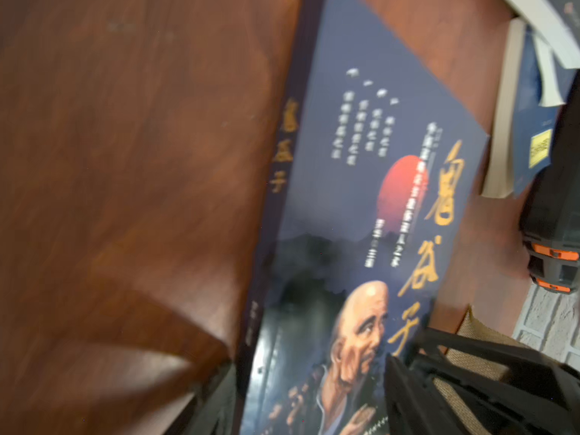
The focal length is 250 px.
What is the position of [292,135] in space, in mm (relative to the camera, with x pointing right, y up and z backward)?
(1, 25, -84)

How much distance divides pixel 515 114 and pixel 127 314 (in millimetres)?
277

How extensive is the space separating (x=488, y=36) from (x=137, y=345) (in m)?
0.239

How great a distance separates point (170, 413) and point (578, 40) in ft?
1.061

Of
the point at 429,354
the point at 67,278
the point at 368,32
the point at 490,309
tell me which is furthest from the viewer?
the point at 490,309

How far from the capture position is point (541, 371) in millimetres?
151

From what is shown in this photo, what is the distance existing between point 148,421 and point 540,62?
32.4 cm

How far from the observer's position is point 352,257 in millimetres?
110

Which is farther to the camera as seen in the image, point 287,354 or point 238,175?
point 287,354

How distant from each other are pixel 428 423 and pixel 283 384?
0.201 feet

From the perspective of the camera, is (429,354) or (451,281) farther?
(451,281)

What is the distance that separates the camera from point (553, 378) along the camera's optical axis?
143 millimetres

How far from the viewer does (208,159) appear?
7.7cm

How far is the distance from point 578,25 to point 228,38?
25.5cm

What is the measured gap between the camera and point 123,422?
0.267ft

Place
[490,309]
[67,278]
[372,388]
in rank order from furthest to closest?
[490,309]
[372,388]
[67,278]

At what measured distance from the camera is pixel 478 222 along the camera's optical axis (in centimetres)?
23.1

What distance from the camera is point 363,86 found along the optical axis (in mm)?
90

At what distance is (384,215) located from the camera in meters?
0.115

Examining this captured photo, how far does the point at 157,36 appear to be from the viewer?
64 millimetres

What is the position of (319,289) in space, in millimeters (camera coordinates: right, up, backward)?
(13, -28, -104)

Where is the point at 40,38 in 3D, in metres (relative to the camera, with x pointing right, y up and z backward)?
(-0.048, 0.033, -0.054)

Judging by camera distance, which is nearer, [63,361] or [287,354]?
[63,361]
